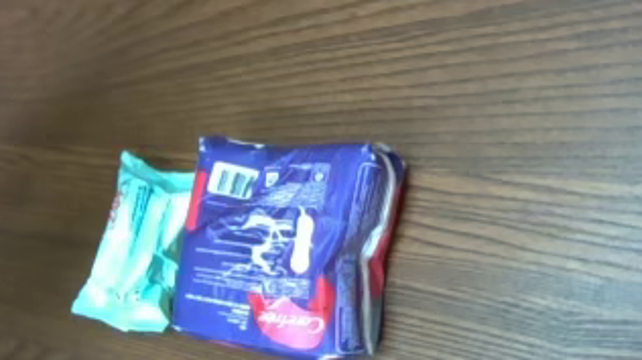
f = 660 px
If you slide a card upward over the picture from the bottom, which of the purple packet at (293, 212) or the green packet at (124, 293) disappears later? the purple packet
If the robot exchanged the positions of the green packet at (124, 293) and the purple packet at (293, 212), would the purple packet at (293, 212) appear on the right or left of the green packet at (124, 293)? left
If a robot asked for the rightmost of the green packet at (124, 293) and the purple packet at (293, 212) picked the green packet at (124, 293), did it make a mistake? yes
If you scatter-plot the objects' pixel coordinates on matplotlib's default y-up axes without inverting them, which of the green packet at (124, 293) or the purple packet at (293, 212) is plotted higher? the green packet
